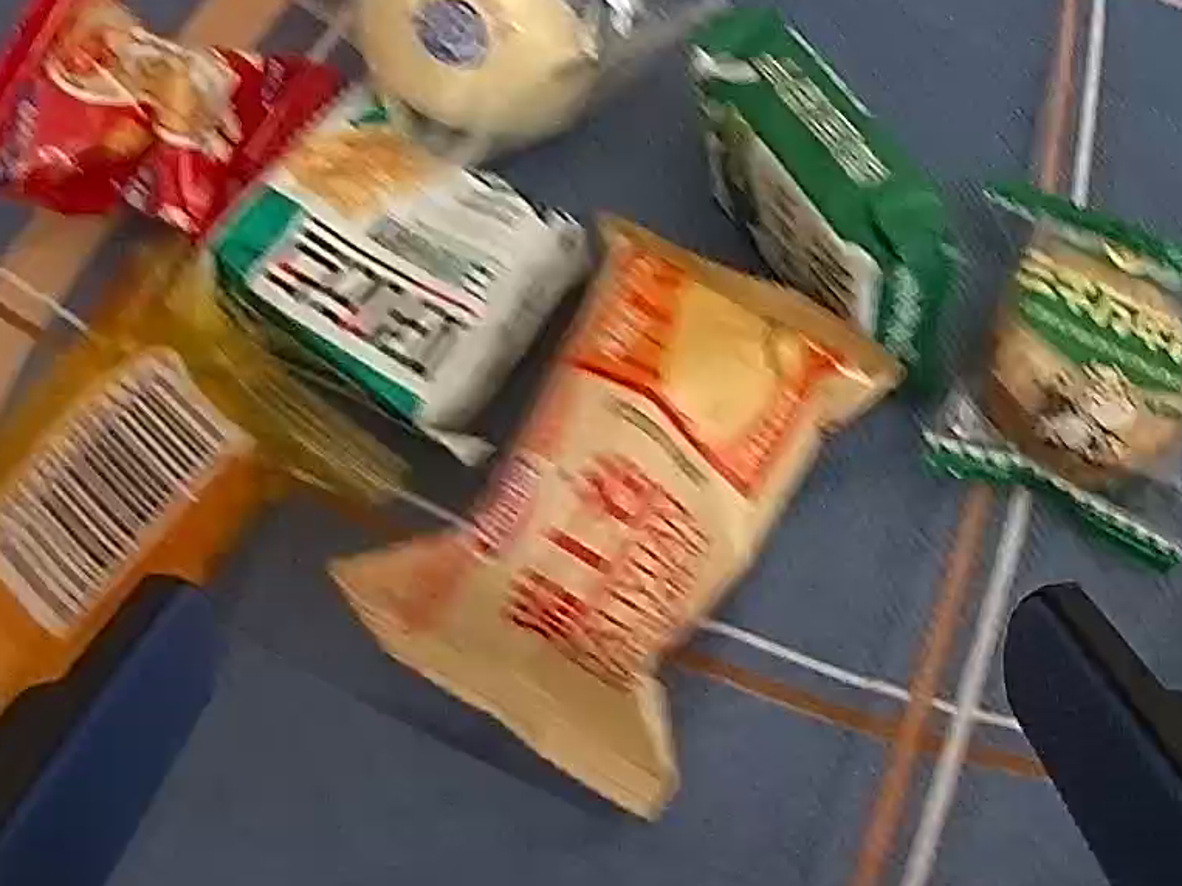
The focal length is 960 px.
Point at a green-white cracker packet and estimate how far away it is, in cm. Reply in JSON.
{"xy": [814, 175], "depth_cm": 17.7}
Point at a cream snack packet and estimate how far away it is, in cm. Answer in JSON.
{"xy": [693, 392], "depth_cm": 16.4}
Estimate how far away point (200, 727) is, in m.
0.165
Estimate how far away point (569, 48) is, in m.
0.193
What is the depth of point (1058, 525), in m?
0.187
